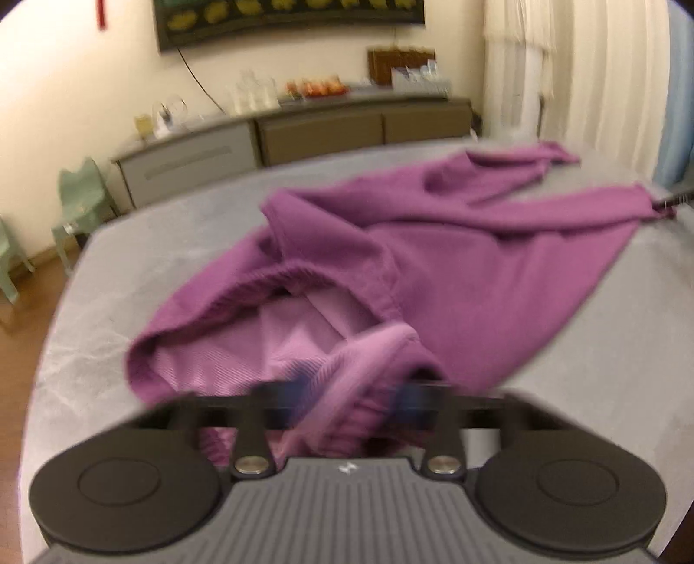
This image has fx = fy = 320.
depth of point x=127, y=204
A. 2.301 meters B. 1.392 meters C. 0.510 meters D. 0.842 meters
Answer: B.
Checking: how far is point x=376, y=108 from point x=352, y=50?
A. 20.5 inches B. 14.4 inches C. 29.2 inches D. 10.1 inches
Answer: B.
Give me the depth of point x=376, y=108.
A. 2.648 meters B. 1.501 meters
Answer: B.
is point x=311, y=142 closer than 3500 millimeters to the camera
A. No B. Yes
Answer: B.
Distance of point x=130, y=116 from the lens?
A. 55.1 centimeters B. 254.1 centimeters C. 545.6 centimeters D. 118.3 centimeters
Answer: D.
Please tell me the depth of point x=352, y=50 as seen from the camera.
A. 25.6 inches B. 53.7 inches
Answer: B.
